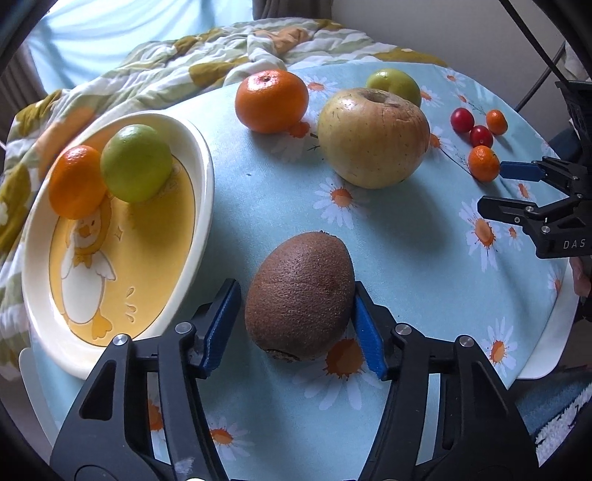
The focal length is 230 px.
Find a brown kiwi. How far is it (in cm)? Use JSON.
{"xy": [300, 298], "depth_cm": 9.0}
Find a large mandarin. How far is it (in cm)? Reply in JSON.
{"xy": [272, 101], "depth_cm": 14.2}
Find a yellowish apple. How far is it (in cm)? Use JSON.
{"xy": [372, 139], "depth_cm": 10.6}
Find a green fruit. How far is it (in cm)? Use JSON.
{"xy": [136, 168], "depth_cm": 11.0}
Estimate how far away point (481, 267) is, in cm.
13.2
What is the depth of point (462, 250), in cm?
13.8
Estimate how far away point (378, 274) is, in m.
0.13
